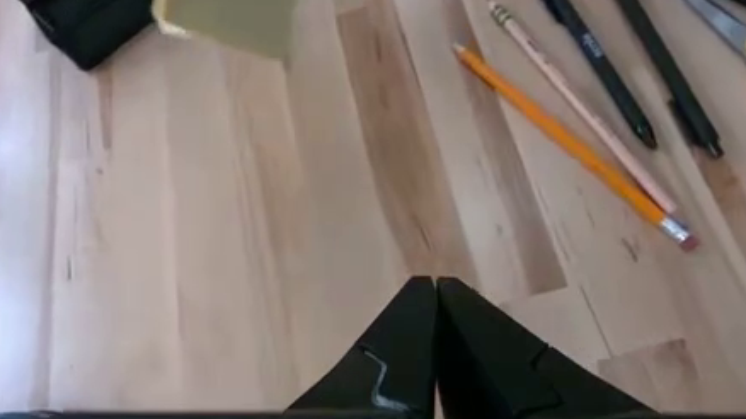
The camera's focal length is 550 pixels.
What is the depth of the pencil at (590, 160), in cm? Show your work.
True span ≈ 18.8 cm
Edge pixels: (454, 46), (694, 247)
Span in the image = √((694 - 454)² + (247 - 46)²) = 313 px
Distance = focal length × true span / span in the image = 550 × 18.8 / 313 = 33.0 cm
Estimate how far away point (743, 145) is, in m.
0.30
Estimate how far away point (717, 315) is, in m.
0.27
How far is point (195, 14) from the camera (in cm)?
30.5
